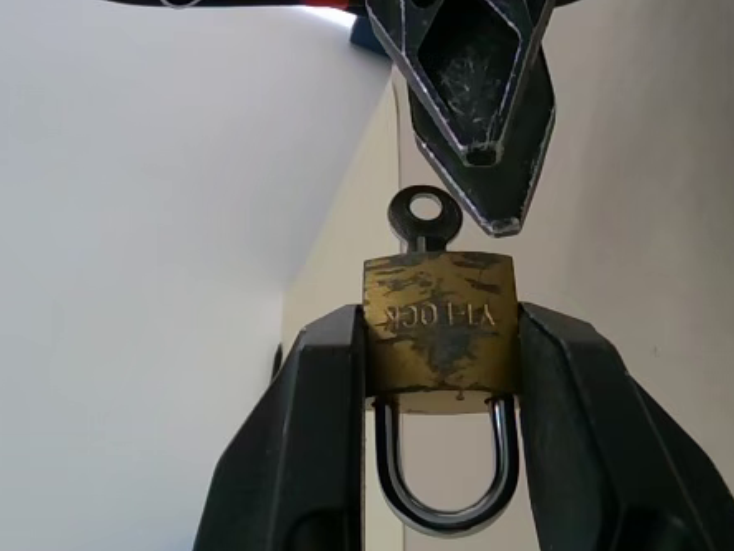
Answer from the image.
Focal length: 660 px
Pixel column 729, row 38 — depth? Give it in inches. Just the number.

8.6

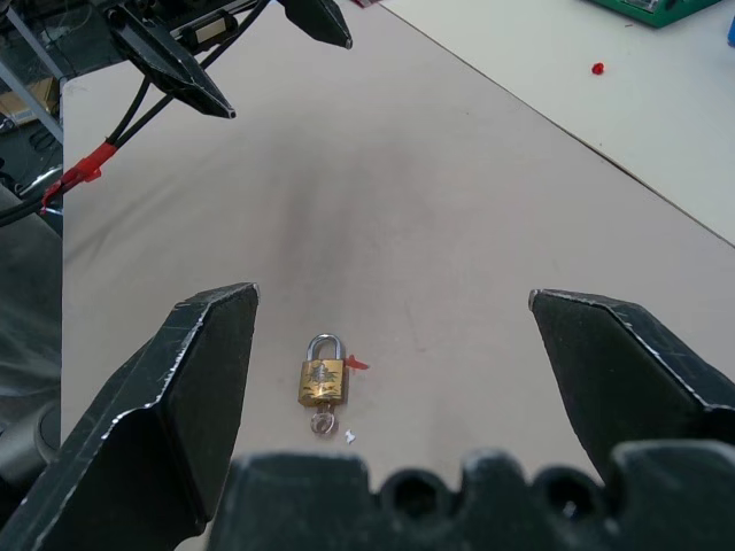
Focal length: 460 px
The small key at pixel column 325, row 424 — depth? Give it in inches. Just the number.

8.9

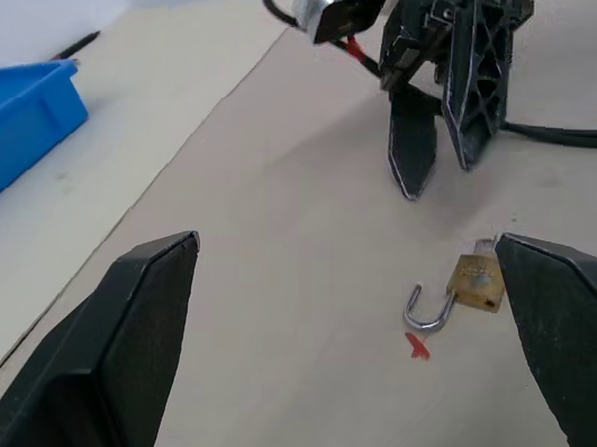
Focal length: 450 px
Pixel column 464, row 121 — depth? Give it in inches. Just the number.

7.5

